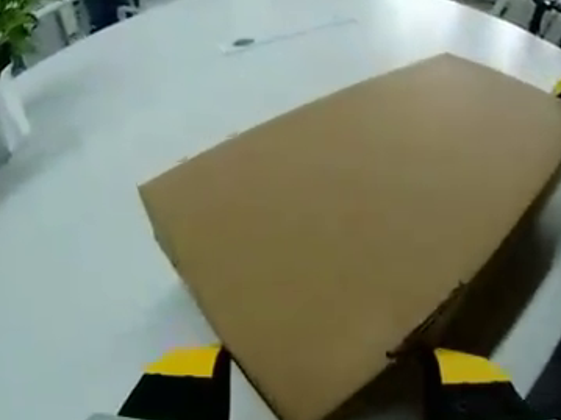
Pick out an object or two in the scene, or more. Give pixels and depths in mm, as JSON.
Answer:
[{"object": "white round counter", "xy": [47, 241], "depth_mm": 285}]

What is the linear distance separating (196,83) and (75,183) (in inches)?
8.85

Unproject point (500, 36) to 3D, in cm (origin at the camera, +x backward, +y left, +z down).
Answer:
(-55.1, -48.7, -39.8)

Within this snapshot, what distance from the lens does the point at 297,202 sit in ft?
0.466

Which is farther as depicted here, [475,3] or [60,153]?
[475,3]

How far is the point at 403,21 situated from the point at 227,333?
713mm

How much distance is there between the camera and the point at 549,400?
5.63 inches

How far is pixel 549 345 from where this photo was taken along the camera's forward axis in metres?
0.168

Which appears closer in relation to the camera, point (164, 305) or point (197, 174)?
point (197, 174)

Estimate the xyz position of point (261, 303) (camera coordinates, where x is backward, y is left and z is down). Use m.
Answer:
(-0.113, 0.007, 0.033)

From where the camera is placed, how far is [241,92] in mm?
418

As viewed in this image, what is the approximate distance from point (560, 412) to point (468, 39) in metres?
0.659

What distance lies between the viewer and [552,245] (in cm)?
22.1

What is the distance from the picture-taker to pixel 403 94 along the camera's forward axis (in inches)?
7.71

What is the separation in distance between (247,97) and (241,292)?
0.340 meters

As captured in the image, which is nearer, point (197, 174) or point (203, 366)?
point (203, 366)

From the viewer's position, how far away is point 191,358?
0.099 m

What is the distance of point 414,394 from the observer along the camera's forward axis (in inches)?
6.80
